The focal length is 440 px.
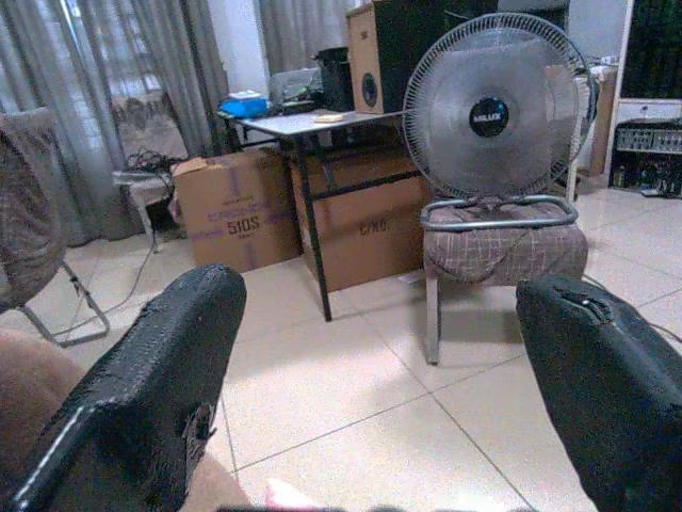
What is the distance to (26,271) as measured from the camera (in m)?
1.230

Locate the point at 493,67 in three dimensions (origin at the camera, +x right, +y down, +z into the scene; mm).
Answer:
(363, -458, 1062)

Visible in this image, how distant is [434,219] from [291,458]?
0.740m

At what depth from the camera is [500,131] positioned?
108.1 centimetres

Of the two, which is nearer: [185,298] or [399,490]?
[185,298]

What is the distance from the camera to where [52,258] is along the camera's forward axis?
134.1cm

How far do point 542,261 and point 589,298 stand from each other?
3.548 ft

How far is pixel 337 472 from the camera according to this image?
1.024 m

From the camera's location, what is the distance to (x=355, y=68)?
4.935 feet

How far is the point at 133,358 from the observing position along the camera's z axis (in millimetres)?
65

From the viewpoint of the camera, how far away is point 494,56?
41.59 inches

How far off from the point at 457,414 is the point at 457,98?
2.652ft

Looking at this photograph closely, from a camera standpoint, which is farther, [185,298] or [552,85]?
[552,85]

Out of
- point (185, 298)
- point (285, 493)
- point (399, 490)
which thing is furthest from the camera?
point (399, 490)

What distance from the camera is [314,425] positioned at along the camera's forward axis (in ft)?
3.804

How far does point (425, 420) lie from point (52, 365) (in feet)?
2.768

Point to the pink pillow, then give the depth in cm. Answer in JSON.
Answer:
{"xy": [283, 492], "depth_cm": 63.6}

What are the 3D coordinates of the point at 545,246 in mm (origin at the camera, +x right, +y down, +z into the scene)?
(487, -21, 1062)
